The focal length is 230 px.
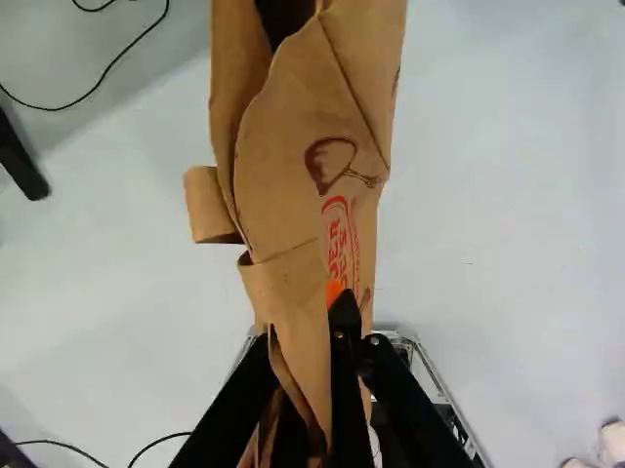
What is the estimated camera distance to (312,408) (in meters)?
0.098

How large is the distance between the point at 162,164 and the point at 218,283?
41.4 centimetres

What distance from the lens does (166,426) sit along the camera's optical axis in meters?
0.963

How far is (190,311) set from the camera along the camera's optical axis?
0.836 metres

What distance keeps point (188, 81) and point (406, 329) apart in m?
1.048

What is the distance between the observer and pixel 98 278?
808 mm

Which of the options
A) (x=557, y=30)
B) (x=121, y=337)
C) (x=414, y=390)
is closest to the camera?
(x=414, y=390)

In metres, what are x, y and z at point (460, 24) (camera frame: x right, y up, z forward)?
(0.379, 0.592, 0.614)

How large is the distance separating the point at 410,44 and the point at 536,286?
0.874 m

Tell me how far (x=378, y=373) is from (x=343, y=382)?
0.92 inches

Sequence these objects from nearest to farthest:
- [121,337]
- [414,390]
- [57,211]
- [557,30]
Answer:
[414,390] → [557,30] → [57,211] → [121,337]

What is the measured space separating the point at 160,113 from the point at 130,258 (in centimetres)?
48.3

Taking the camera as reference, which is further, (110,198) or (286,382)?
(110,198)

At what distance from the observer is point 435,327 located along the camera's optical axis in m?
0.835

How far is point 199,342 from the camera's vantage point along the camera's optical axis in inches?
34.16

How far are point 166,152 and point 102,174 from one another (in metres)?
0.227

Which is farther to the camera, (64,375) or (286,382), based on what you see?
(64,375)

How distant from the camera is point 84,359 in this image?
34.98 inches

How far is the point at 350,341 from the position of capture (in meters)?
0.127

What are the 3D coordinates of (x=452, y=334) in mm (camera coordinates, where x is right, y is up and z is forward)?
(478, -335, 842)

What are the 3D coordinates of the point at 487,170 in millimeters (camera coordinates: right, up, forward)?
(510, 222, 706)

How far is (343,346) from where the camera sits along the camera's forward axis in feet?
0.400

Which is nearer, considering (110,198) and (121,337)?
(110,198)
